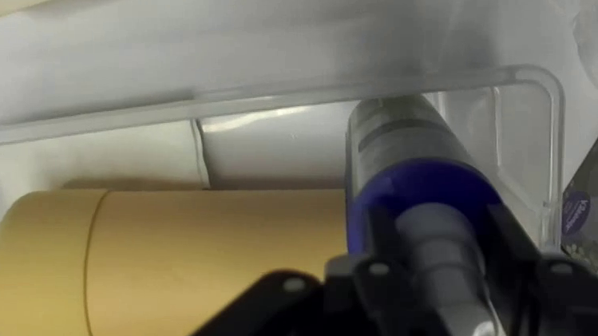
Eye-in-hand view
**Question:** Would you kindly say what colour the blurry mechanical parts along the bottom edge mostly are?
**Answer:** The blurry mechanical parts along the bottom edge are mostly black.

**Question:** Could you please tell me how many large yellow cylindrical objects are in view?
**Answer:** There is one large yellow cylindrical object in view.

**Question:** Say which is more distant from the camera: the yellow cylinder at pixel 196,269 or the spot at pixel 424,187.
**Answer:** The yellow cylinder.

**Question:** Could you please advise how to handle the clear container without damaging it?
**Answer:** Please avoid pressing hard on its thin rim and walls, as they look like plastic that could crack or bend.

